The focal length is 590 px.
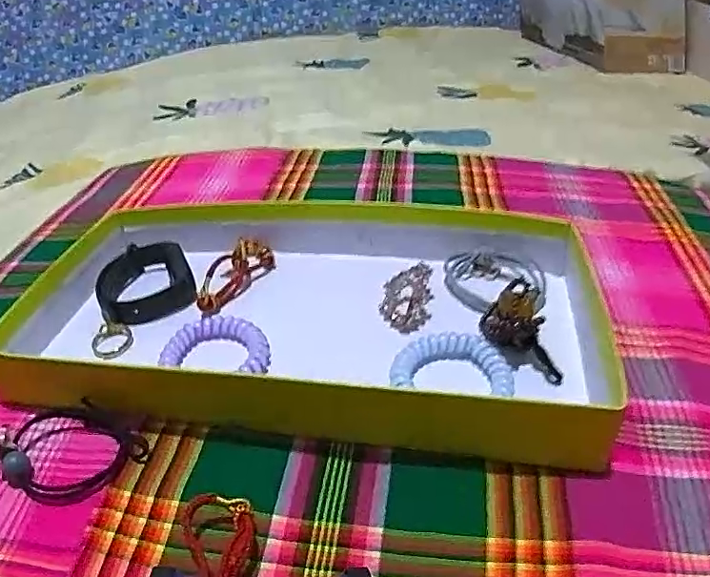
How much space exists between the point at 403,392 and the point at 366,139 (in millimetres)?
609

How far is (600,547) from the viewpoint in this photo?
0.178 m

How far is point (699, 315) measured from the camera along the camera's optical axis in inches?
11.72

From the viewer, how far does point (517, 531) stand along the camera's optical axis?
0.186 metres

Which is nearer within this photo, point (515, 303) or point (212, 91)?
point (515, 303)

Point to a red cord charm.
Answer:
(217, 572)

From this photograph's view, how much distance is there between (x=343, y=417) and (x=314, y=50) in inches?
51.56

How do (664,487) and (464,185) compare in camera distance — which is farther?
(464,185)

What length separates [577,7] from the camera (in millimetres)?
1294

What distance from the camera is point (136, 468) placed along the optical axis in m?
0.213

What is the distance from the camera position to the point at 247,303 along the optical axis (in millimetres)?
305

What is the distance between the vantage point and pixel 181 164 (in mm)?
505

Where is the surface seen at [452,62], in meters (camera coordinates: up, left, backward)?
(0.516, -0.229, -1.248)

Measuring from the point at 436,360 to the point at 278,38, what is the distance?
1.373 meters

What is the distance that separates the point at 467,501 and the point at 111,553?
5.12 inches

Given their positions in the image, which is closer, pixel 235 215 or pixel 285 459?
pixel 285 459

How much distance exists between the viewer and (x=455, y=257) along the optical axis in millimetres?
322

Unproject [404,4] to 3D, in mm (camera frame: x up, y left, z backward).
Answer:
(787, -161, -1478)
